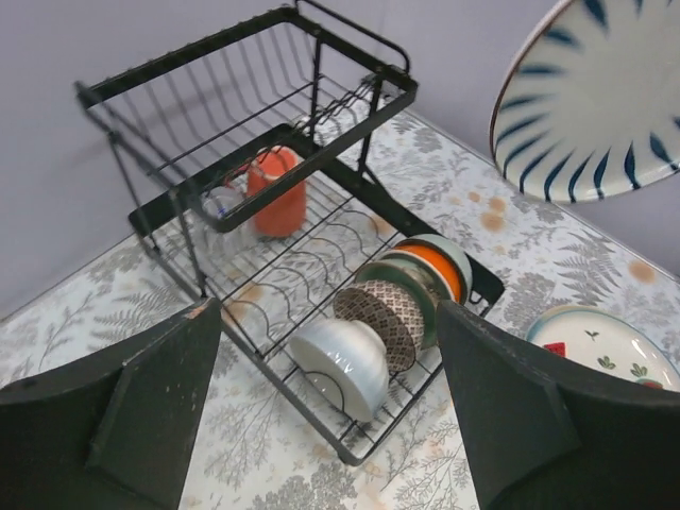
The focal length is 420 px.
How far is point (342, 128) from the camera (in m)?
0.752
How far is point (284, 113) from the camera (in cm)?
72.1
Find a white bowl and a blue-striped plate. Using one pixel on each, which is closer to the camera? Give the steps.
White bowl: at (338, 353), depth ≈ 39.4 cm
Blue-striped plate: at (587, 119), depth ≈ 29.9 cm
Depths: 29.9 < 39.4
Closer to the camera: blue-striped plate
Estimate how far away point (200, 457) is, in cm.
44.7
